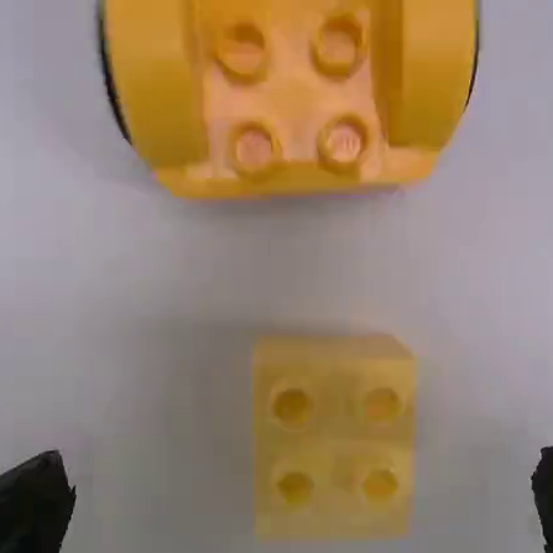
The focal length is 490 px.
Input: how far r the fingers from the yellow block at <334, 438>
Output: 0.010 m
